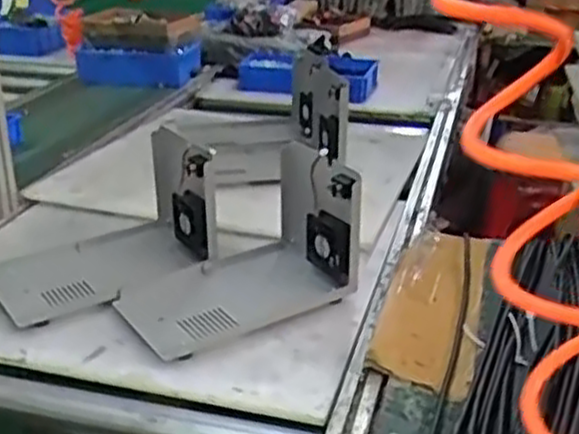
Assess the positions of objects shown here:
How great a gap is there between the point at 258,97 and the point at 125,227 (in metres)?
0.77

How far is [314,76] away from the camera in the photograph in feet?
4.71

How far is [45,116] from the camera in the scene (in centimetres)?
155.0

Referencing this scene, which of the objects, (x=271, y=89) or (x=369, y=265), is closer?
(x=369, y=265)

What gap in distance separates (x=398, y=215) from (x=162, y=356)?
1.713 feet

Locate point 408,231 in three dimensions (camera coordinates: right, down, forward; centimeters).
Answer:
(18.3, 2.2, 120.3)

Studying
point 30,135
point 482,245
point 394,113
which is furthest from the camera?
point 394,113

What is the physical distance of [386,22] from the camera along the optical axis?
2670 mm

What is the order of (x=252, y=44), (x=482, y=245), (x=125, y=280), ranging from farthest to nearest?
1. (x=252, y=44)
2. (x=482, y=245)
3. (x=125, y=280)

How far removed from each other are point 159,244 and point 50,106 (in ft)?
1.95

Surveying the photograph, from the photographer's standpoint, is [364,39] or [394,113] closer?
[394,113]

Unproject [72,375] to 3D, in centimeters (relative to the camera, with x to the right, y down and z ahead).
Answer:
(-24.6, 18.0, 88.4)

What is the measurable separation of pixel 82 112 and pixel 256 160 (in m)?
0.40

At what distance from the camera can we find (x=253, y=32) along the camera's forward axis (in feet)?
7.02

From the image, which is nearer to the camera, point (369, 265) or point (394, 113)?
point (369, 265)

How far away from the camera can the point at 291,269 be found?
106.3 centimetres

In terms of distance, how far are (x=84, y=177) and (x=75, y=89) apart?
14.82 inches

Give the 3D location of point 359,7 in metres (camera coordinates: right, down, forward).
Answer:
(0.229, -0.687, 2.565)

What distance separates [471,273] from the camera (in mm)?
1116

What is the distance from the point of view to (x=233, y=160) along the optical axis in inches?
54.21

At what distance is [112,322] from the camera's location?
37.16 inches

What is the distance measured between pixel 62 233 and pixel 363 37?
1.39m

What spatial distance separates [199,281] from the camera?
102.1 cm
